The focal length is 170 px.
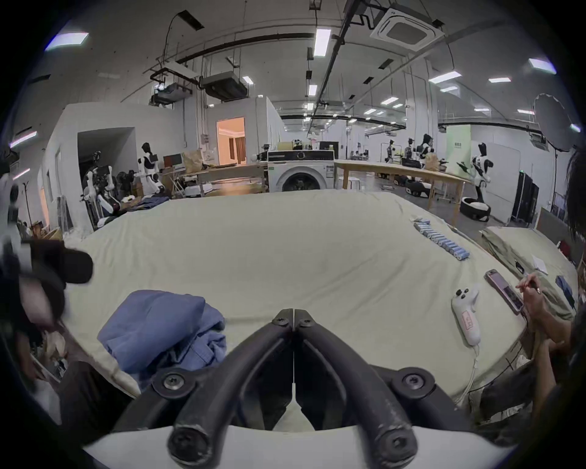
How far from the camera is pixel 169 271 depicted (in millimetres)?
358

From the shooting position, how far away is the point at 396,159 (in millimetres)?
5258

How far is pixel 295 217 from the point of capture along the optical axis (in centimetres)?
65.9

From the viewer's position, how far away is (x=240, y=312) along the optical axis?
0.265 m

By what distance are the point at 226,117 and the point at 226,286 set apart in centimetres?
697.0

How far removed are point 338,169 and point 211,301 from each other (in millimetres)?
1447

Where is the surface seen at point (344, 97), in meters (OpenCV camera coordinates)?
(2.339, -6.262, 6.117)

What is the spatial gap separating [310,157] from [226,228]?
1.095m

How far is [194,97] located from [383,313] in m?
7.241

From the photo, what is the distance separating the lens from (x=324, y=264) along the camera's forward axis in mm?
384

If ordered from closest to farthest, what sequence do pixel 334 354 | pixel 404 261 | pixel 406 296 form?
pixel 334 354 < pixel 406 296 < pixel 404 261

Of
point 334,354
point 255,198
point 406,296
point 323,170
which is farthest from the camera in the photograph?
point 323,170

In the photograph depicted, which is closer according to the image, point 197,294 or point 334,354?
point 334,354

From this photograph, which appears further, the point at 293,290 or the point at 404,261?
the point at 404,261

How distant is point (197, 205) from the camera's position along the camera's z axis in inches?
36.65

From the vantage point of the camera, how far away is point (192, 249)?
45.3 centimetres

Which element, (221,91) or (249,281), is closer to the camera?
(249,281)

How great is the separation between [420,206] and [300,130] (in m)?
6.185

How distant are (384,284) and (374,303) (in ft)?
0.195

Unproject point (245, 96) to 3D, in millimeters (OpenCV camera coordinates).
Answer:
(-1717, -4979, 4787)

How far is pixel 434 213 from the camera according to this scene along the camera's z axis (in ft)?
7.823

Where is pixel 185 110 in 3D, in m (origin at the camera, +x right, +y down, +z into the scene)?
(-3.831, -4.421, 4.317)

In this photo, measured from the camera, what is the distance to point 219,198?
105.1 centimetres
